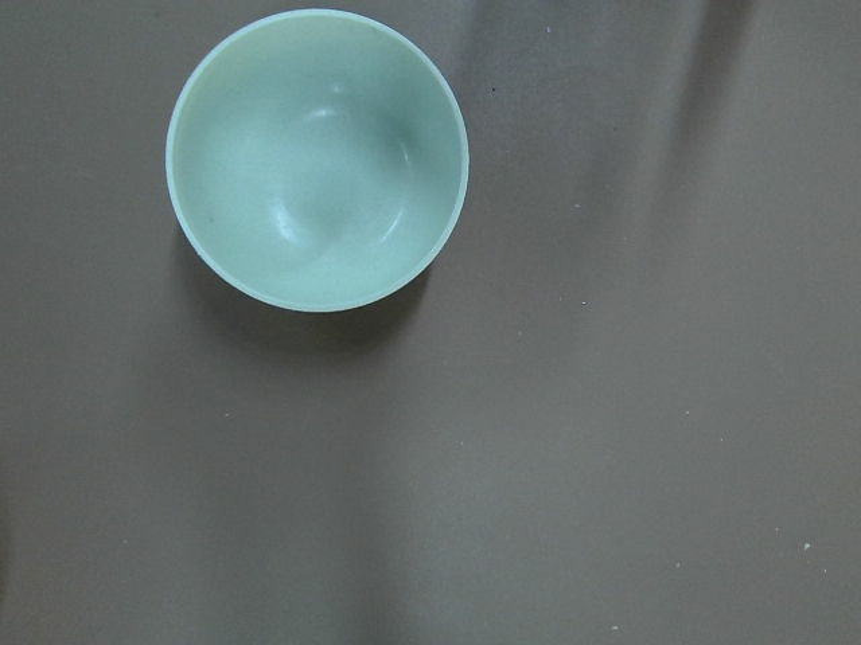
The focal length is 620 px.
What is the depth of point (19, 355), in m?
0.330
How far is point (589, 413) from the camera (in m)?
0.339
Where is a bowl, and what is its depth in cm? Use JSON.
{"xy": [318, 153], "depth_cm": 32.9}
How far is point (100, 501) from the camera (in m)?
0.332
